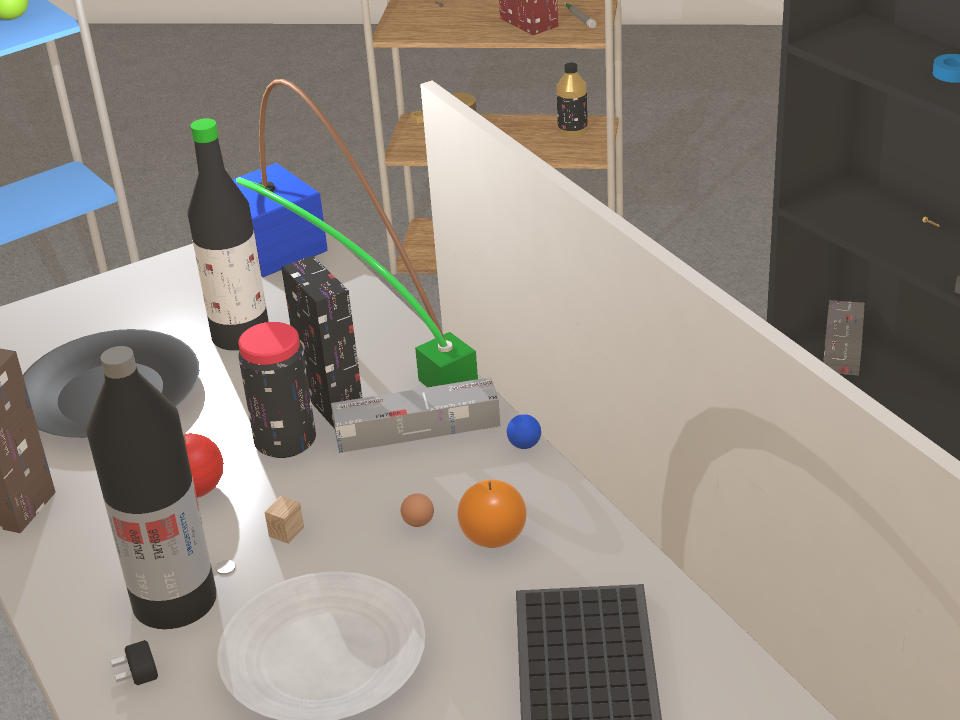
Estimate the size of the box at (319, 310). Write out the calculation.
Real size ≈ 17.2 cm
Opposite edges: (311, 256), (334, 402)
Apparent size = sqrt((334 - 311)^2 + (402 - 256)^2) = 148 px
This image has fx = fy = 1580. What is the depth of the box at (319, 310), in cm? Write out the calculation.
Depth = focal length * real size / apparent size = 1580 * 17.2 / 148 = 183.6 cm
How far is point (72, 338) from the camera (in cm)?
205.7
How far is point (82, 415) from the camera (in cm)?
191.0
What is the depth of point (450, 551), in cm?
167.7
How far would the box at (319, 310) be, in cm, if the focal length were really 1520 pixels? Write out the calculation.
Depth = focal length * real size / apparent size = 1520 * 17.2 / 148 = 176.6 cm
